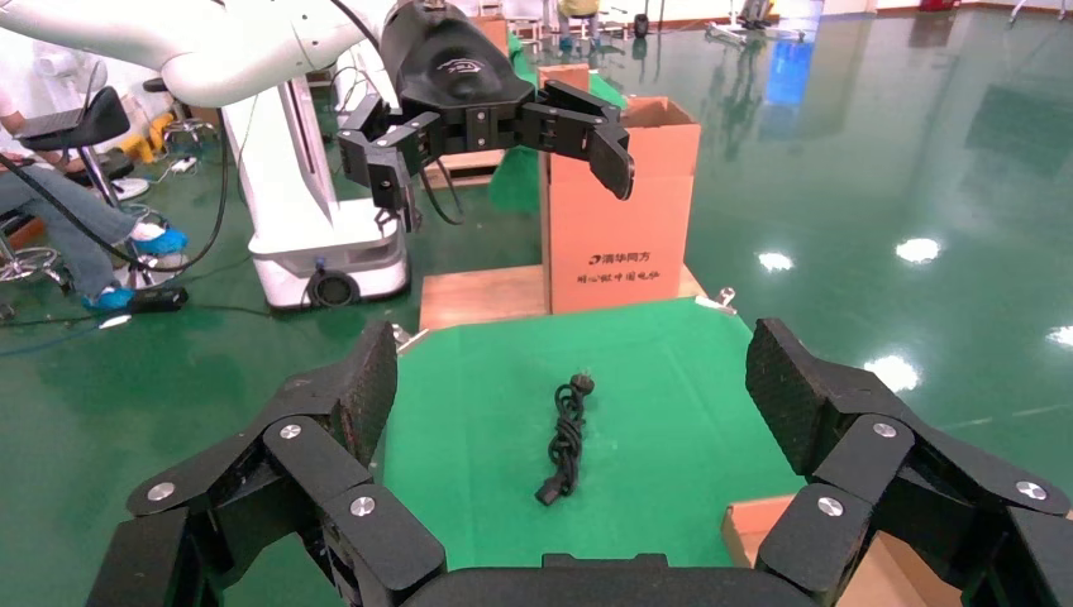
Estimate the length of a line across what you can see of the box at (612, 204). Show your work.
True size ≈ 39.3 cm
Edges: (541, 207), (689, 202)
Size in the image = √((689 − 541)² + (207 − 202)²) = 148 px
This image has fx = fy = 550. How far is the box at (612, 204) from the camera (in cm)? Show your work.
Depth = focal length × true size ÷ size in the image = 550 × 39.3 ÷ 148 = 146.0 cm
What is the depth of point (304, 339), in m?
2.03
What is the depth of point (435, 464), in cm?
69.9
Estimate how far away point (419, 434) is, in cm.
74.1
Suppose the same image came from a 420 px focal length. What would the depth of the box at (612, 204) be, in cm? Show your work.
Depth = focal length × true size ÷ size in the image = 420 × 39.3 ÷ 148 = 111.5 cm
